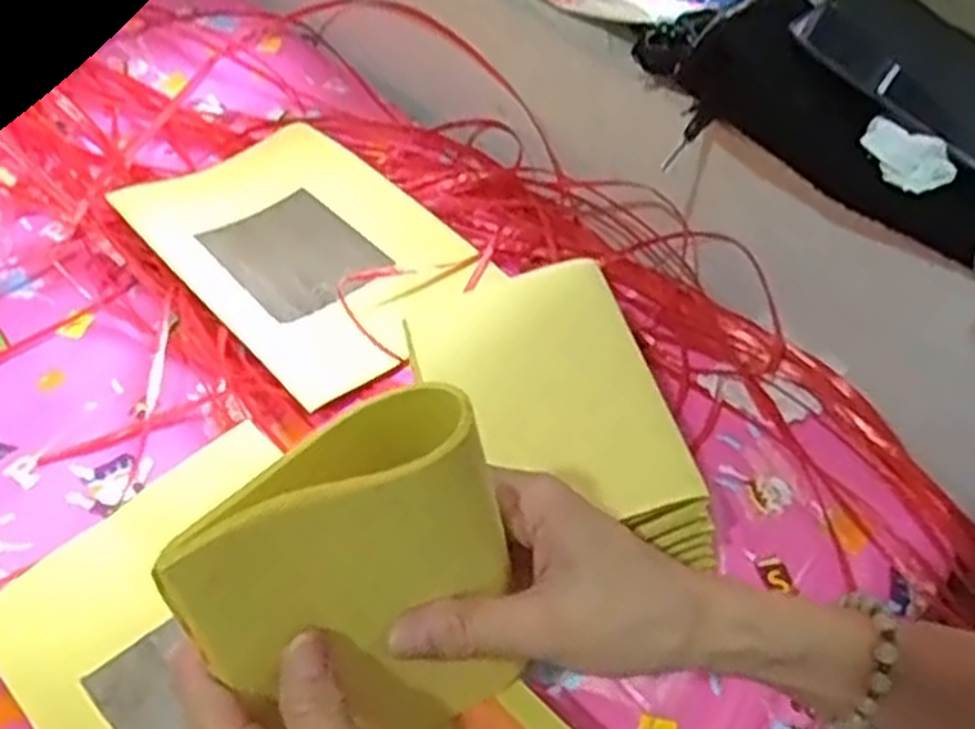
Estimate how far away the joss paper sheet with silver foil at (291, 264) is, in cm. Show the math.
Edges: (184, 175), (381, 377)
True size ≈ 18.8 cm
Size in pixels = √((381 - 184)² + (377 - 175)²) = 282 px
Focal length ≈ 940 px
Distance from the camera = focal length × true size / size in pixels = 940 × 18.8 / 282 = 62.7 cm
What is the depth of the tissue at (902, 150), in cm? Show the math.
Edges: (859, 139), (956, 177)
True size ≈ 5.1 cm
Size in pixels = √((956 - 859)² + (177 - 139)²) = 104 px
Distance from the camera = focal length × true size / size in pixels = 940 × 5.1 / 104 = 46.1 cm
